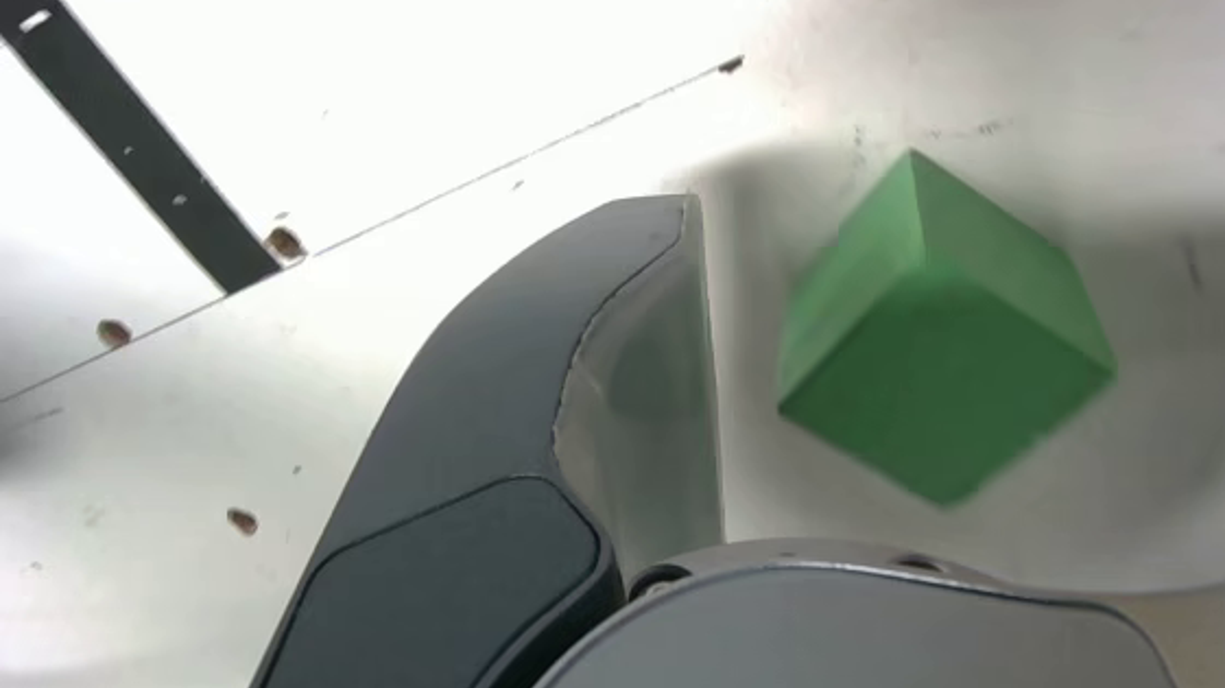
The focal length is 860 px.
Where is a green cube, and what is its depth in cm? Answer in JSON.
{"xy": [950, 350], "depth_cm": 13.5}
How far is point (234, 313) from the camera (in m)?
0.21
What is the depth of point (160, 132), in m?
0.18
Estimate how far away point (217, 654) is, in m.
0.29
